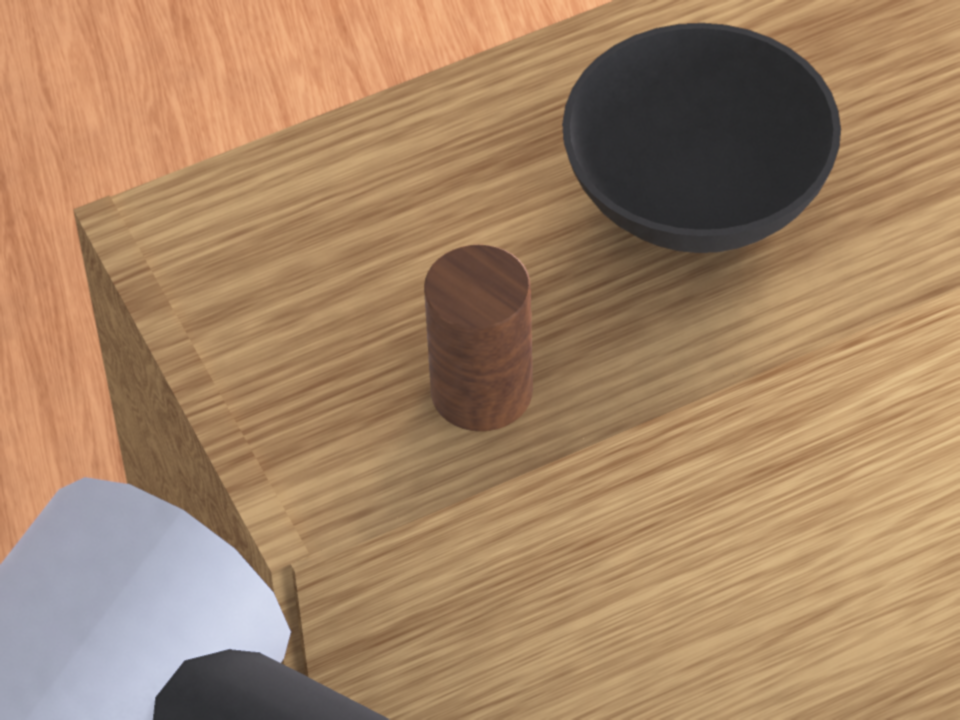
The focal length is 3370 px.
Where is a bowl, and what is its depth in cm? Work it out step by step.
Location: (701, 135)
Opposite edges: (563, 138), (839, 138)
Span in pixels = 839 - 563 = 276 px
Real span: about 10.5 cm
Distance from the camera = focal length * real span / span in pixels = 3370 * 10.5 / 276 = 128.2 cm
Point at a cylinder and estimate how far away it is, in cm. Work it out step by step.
Location: (479, 337)
Opposite edges: (427, 339), (531, 336)
Span in pixels = sqrt((531 - 427)^2 + (339 - 336)^2) = 104 px
Real span: about 3.8 cm
Distance from the camera = focal length * real span / span in pixels = 3370 * 3.8 / 104 = 123.1 cm
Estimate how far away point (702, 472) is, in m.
1.30
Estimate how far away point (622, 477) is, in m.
1.28
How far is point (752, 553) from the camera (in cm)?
137.1
